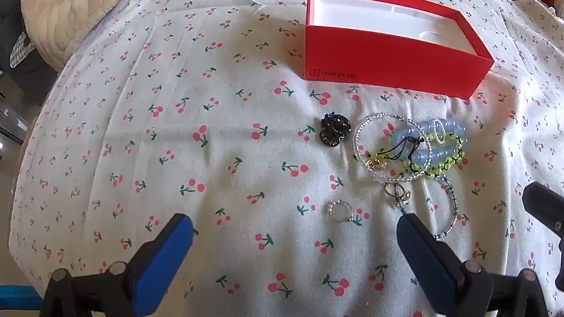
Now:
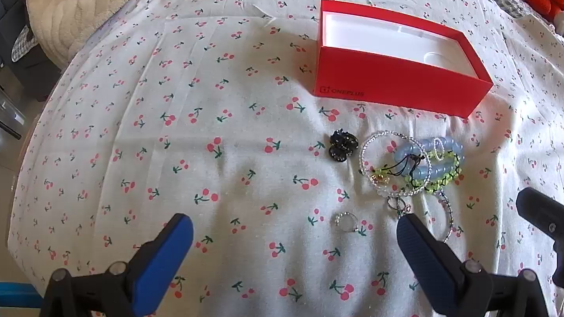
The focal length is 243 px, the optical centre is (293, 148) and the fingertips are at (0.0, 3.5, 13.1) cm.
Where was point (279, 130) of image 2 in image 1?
[267, 115]
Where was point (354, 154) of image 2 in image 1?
[348, 138]
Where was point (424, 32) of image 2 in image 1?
[419, 12]
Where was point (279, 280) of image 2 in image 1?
[267, 275]
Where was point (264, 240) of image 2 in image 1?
[250, 231]
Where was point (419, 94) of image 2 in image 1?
[416, 73]
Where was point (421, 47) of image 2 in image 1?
[416, 26]
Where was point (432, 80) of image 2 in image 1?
[428, 58]
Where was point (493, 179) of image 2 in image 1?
[499, 162]
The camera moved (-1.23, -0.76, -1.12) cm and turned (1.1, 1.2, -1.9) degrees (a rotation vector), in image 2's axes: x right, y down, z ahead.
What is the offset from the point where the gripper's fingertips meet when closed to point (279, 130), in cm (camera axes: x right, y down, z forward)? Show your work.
Same point in image 1: (267, 115)
Lens distortion: small
With the camera's turn undone = (267, 115) rotated by (-1.1, -1.2, 1.9) degrees = (263, 119)
Shift in x = 263 - 279 = -16 px
Pixels from centre = 263 - 293 = -30 px
Depth = (focal length * move right - pixels from centre * move ahead) / shift = (243 * (-1.23) - (-30) * (-1.12)) / (-16) = (-298.89 - 33.6) / (-16) = -332.49 / (-16) = 20.8 cm
Right of the camera = (x - centre x) * depth / focal length = (279 - 293) * 20.8 / 243 = -1.2 cm
Down from the camera = (y - centre y) * depth / focal length = (130 - 148) * 20.8 / 243 = -1.5 cm
Offset = (right, down, depth) - fingertips = (-1.2, -1.5, 20.8) - (0.0, 3.5, 13.1) = (-1.2, -5.0, 7.7) cm
If I closed now, would that point be between the fingertips? no
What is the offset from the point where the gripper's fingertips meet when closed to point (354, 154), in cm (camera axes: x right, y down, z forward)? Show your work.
Same point in image 1: (348, 138)
Lens distortion: too large to triangulate
Depth: about 19.6 cm
Right of the camera: about 5.1 cm
Down from the camera: about 0.5 cm
Offset = (right, down, depth) - fingertips = (5.1, 0.5, 19.6) - (0.0, 3.5, 13.1) = (5.1, -3.0, 6.5) cm
If I closed now, would that point be between the fingertips? no
